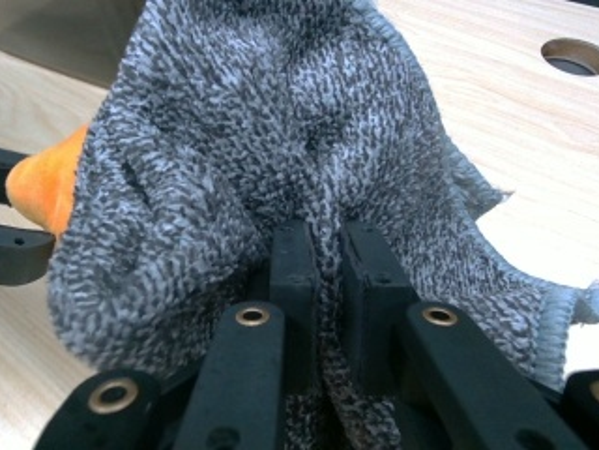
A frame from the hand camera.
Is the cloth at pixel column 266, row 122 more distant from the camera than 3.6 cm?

Yes

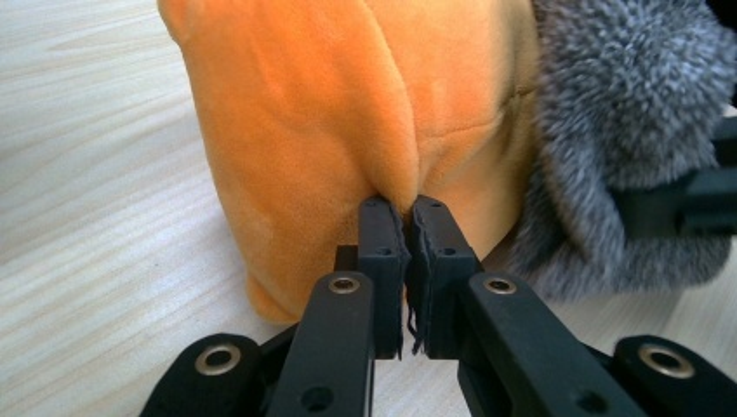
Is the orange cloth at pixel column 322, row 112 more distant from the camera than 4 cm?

Yes

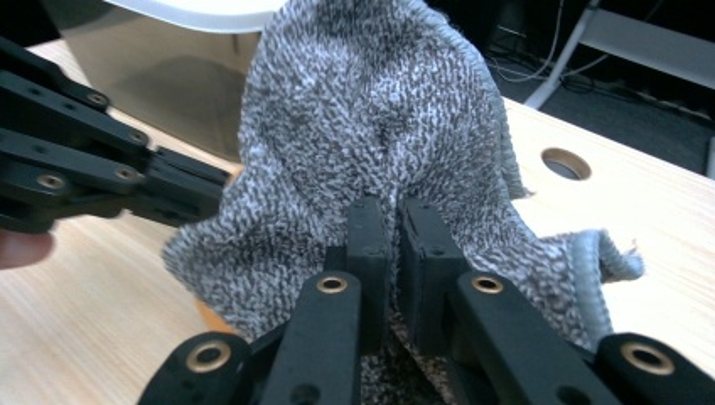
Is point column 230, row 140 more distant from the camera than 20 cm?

Yes

